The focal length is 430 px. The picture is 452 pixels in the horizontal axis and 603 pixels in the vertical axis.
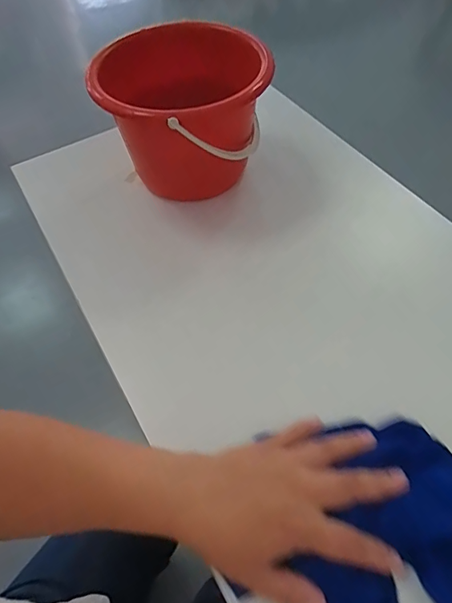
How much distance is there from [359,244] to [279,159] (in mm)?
249

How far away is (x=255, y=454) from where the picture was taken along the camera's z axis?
308 millimetres

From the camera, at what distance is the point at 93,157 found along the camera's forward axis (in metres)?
0.560

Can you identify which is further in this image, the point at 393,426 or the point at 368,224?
the point at 368,224

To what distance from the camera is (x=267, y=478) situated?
0.950ft

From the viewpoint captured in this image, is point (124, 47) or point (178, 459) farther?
point (124, 47)

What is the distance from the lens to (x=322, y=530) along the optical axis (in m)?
0.283

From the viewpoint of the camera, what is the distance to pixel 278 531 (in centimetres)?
27.4

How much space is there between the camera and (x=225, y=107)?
1.380ft

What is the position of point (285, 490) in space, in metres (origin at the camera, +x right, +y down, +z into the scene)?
(0.040, 0.126, 0.287)

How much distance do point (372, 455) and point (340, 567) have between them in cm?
8.1

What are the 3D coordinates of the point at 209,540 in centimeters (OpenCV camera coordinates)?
(-1.0, 15.2, 27.3)

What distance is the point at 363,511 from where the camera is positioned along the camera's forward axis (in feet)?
0.966

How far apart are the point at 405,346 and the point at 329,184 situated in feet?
1.224

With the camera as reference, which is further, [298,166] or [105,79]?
[298,166]

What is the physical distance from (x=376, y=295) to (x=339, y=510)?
611 mm

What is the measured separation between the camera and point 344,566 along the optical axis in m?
0.283

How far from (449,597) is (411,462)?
0.084m

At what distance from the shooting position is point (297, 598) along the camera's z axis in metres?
0.277

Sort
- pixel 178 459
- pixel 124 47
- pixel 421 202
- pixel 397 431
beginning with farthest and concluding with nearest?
pixel 421 202
pixel 124 47
pixel 397 431
pixel 178 459

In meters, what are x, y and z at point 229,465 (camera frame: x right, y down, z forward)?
(0.002, 0.113, 0.295)

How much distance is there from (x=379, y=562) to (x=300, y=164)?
1.780 feet

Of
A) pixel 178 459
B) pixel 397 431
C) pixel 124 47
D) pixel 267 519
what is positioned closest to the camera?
pixel 267 519
